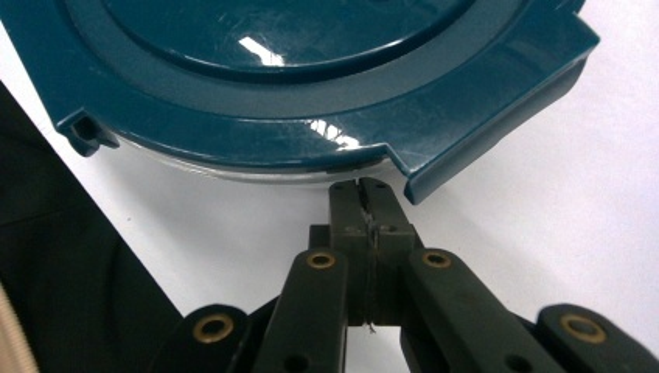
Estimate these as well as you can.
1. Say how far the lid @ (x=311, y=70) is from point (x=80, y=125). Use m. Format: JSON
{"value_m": 0.058}
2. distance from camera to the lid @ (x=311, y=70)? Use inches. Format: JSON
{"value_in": 3.1}
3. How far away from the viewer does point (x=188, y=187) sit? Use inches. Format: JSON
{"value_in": 5.7}
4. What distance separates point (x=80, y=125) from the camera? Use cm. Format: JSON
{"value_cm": 8.2}
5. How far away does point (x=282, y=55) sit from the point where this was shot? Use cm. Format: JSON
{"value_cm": 8.0}
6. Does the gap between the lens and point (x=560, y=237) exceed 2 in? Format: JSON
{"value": true}
